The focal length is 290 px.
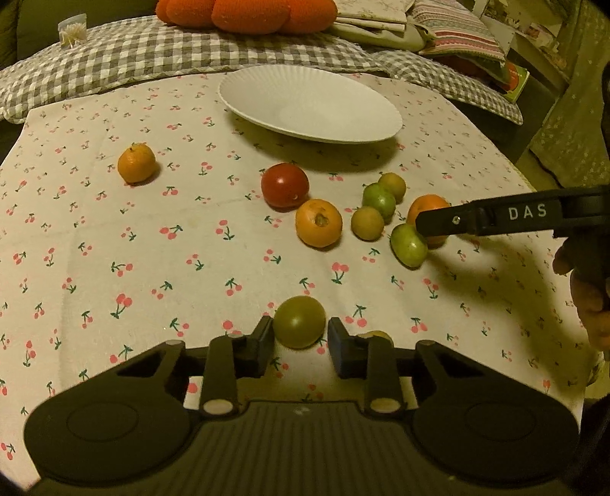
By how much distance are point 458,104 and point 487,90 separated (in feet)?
0.650

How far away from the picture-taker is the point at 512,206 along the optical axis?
0.370ft

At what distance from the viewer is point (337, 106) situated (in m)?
0.332

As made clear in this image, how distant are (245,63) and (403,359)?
0.460 m

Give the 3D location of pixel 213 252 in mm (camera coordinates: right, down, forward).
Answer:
(-61, -3, 192)

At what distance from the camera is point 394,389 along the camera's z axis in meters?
0.067

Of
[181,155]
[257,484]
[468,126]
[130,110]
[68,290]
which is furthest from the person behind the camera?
[468,126]

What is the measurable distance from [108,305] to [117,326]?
1.7cm

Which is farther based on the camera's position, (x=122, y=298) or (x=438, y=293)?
(x=438, y=293)

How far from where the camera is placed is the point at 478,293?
0.208 m

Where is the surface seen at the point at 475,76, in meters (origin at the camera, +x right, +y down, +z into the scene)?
(0.544, -0.559, 0.629)

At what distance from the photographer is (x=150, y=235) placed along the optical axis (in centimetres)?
19.0

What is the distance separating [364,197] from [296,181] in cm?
6.2

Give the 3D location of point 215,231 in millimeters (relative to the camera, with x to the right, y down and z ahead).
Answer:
(-63, -18, 202)

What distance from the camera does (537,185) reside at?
1.311 m

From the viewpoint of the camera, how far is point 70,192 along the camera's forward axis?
0.197 m

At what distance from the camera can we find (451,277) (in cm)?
21.3

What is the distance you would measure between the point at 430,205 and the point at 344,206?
74mm

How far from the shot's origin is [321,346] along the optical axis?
0.540 feet

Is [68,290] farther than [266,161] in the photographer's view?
No

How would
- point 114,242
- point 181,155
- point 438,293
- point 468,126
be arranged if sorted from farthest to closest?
point 468,126
point 181,155
point 438,293
point 114,242

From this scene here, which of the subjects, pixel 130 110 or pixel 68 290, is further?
pixel 130 110

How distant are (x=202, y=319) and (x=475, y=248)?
0.248 m
